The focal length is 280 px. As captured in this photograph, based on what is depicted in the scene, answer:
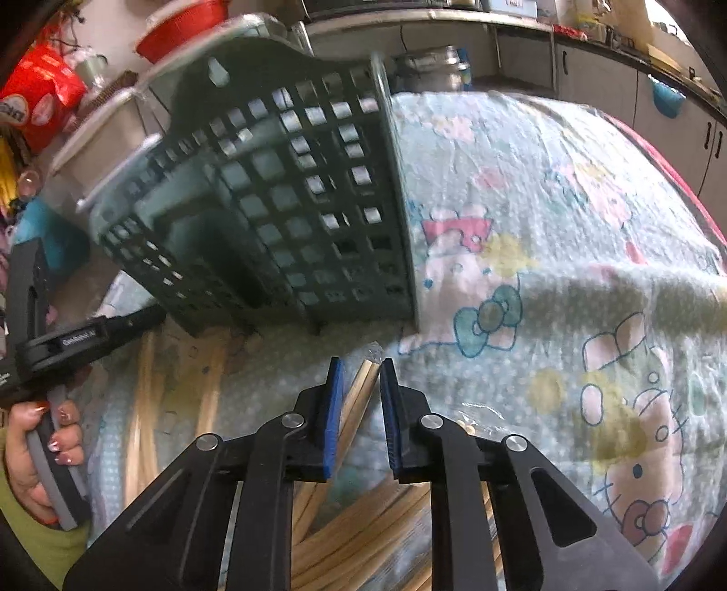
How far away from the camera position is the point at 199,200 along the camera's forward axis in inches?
3.54

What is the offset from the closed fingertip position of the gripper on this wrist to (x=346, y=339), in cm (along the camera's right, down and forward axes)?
(-0.9, -1.5, 1.8)

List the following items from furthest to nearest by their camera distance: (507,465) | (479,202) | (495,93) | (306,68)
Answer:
(495,93) > (479,202) > (306,68) > (507,465)

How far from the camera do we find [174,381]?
15.9cm

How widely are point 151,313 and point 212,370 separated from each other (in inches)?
3.65

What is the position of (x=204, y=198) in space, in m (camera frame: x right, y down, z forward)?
(-0.059, -0.038, 0.089)

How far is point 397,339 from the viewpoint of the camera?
5.50 inches

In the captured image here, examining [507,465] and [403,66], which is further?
[403,66]

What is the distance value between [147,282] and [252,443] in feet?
0.451

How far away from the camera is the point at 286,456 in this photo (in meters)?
0.064

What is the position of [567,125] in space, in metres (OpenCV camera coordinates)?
(0.285, -0.239, 0.248)

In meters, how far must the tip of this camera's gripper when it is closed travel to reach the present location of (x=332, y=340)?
0.030

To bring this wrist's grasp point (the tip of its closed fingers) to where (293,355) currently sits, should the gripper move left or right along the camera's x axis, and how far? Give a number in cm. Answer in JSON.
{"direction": "left", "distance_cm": 3.9}

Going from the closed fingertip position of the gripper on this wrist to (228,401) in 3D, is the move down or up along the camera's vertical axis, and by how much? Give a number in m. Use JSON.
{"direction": "down", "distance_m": 0.023}

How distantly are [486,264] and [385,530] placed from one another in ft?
0.474

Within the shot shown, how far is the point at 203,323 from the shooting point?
0.179 meters

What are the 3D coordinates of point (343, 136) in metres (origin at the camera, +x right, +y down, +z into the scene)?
(-0.005, -0.046, 0.070)

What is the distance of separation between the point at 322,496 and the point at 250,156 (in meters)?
0.135

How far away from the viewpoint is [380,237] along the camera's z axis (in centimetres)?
10.1

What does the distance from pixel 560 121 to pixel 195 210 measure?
17.45 inches

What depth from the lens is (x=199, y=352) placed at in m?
0.170

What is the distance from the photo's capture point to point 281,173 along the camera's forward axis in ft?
0.267

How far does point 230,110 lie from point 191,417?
184 mm

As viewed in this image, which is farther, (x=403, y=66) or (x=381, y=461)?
(x=403, y=66)

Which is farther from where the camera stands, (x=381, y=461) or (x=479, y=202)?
(x=479, y=202)

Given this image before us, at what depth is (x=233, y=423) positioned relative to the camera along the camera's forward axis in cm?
13.2

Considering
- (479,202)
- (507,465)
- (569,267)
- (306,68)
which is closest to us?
(507,465)
